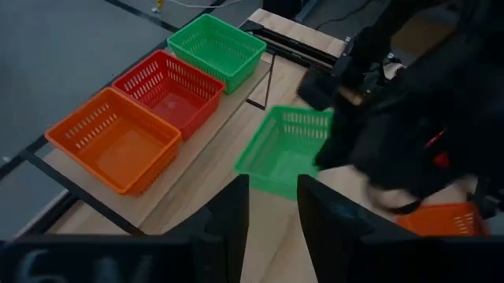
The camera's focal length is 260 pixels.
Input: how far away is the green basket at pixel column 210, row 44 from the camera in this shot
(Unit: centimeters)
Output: 54.0 centimeters.
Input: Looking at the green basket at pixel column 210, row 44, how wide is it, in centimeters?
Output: 15.7 centimeters.
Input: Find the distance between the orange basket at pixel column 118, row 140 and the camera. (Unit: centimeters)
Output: 40.6 centimeters.
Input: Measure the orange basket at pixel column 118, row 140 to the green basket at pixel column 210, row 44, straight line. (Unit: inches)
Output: 10.9 inches.
